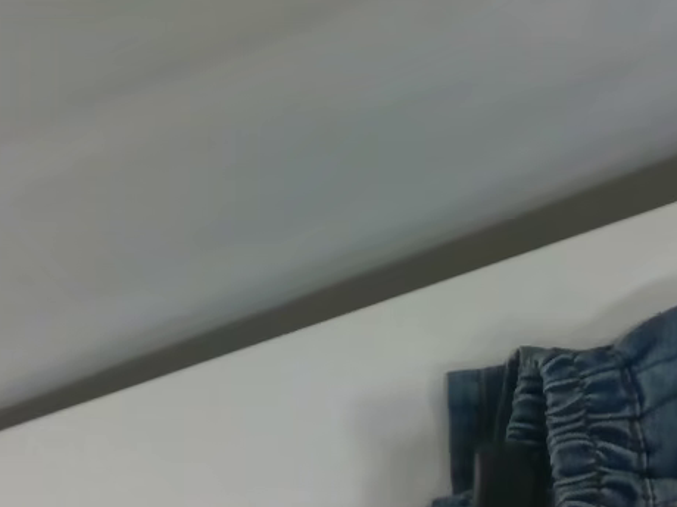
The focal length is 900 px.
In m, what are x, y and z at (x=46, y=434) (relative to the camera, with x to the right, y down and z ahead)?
(-0.142, 0.089, 0.447)

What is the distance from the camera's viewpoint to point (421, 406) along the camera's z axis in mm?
421

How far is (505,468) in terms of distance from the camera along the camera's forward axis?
11.3 centimetres

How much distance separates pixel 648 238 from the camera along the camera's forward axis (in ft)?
1.40

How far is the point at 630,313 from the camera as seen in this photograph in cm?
41.3

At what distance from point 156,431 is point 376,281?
0.13 meters

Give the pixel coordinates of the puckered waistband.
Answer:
(599, 490)

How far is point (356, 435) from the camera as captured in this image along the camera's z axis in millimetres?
421

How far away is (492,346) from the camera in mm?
425

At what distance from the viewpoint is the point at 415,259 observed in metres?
0.47

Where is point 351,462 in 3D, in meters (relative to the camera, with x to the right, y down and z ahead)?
(0.006, 0.098, 0.418)

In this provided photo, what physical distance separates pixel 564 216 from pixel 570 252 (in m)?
0.04

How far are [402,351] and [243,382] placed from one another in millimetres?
79

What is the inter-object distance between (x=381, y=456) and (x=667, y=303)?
0.15m

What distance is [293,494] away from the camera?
1.377 feet
